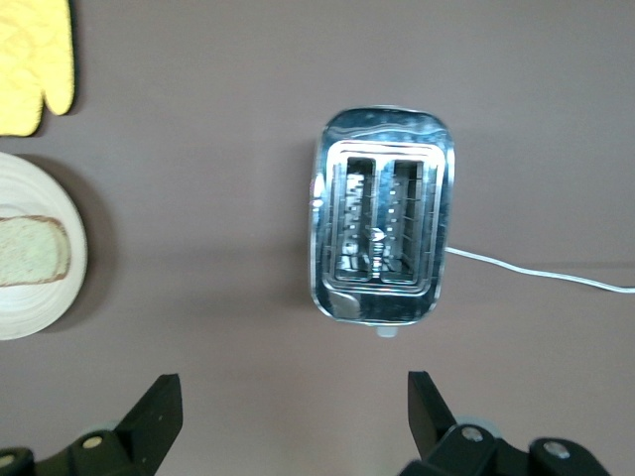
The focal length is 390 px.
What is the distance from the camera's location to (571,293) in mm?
606

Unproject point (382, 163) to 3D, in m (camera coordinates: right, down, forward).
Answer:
(0.068, -0.084, 0.419)

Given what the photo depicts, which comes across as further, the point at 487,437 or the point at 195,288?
the point at 195,288

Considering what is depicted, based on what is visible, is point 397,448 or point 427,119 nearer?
point 427,119

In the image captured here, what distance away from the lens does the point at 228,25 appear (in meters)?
0.577

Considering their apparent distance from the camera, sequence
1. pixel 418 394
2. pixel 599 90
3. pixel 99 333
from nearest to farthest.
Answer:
pixel 418 394 → pixel 599 90 → pixel 99 333

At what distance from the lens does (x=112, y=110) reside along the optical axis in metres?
0.602

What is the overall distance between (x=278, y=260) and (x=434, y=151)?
30.9 centimetres

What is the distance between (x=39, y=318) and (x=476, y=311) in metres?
0.712

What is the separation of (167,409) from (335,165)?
32.7cm

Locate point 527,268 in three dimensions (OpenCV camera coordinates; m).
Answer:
(0.328, 0.045, 0.604)

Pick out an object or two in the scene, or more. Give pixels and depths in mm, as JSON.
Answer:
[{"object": "toaster", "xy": [382, 239], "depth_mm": 440}]

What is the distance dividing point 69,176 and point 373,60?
518 millimetres

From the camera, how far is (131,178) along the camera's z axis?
2.024 ft

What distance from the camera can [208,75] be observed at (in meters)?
0.587

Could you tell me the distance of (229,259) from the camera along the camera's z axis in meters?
0.625

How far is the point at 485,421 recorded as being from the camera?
2.104 ft

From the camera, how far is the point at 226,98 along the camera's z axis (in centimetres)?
59.1
